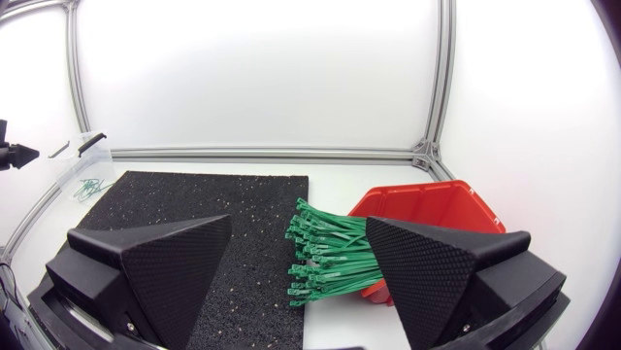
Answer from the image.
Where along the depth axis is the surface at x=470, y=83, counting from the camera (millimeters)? 394 mm
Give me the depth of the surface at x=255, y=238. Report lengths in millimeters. 377 mm
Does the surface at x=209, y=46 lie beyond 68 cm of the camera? no
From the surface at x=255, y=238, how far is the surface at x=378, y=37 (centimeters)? 55.5 cm
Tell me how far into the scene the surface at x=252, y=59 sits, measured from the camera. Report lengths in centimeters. 52.8 cm
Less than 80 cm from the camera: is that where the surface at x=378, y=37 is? yes
